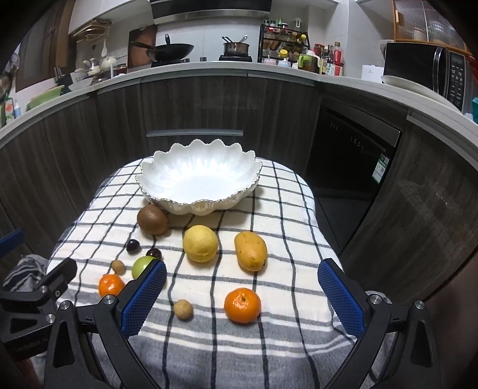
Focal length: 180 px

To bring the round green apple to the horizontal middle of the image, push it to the right.
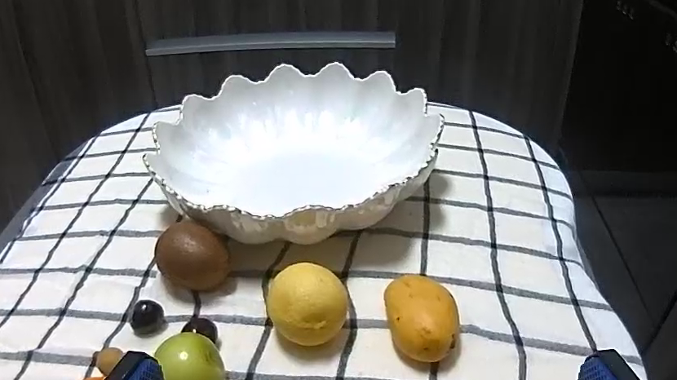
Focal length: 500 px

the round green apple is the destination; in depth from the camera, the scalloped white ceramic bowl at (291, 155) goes closer
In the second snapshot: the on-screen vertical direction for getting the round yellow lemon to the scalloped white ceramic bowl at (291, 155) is up
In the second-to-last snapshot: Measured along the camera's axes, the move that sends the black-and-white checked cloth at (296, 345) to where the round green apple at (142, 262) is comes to 21.0 cm to the left, 10.3 cm up and 3.8 cm forward.
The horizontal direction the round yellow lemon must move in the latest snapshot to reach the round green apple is left.
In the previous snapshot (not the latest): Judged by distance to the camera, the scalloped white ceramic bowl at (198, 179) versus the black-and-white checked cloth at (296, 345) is farther.
